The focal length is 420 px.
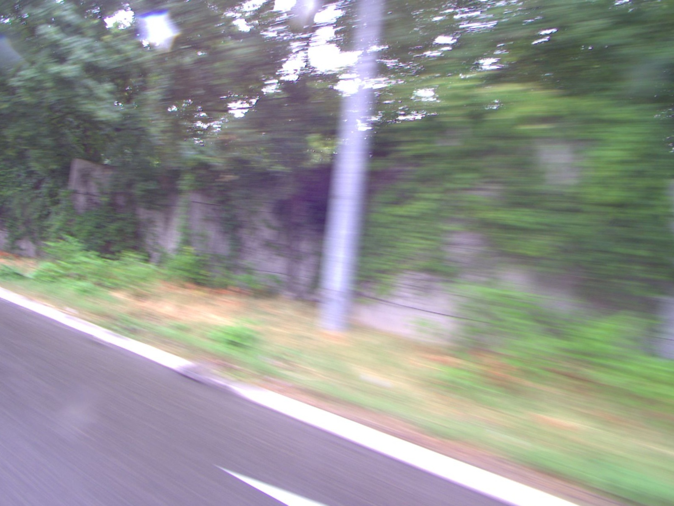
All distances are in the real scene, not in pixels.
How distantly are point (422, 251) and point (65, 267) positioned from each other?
297 inches

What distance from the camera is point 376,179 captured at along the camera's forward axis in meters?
7.84

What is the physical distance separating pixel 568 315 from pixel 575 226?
1188 mm

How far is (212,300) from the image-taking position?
26.8ft

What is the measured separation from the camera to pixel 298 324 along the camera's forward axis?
6847 millimetres

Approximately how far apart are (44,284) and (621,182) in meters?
9.62

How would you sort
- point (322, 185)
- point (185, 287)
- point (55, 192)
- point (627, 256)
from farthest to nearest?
point (55, 192), point (322, 185), point (185, 287), point (627, 256)

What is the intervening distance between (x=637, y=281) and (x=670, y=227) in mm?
1152

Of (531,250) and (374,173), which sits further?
(374,173)

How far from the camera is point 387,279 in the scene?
282 inches

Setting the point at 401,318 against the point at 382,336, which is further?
the point at 401,318

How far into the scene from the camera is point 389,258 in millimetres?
7131

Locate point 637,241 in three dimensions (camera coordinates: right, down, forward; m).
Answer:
(4.13, -0.14, 5.90)

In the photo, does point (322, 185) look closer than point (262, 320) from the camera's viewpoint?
No

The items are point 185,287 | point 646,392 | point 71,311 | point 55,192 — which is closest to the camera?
point 646,392

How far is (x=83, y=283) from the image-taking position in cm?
771

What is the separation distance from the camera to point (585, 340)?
5077 millimetres

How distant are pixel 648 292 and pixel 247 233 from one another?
841 centimetres

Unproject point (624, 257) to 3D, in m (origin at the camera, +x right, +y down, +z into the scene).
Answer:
(3.92, 0.06, 5.85)

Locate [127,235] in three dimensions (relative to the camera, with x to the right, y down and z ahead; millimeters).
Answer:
(-6526, -540, 12724)

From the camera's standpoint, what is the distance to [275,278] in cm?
992

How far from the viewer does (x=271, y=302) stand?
8.89m

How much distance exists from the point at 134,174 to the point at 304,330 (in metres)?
8.23
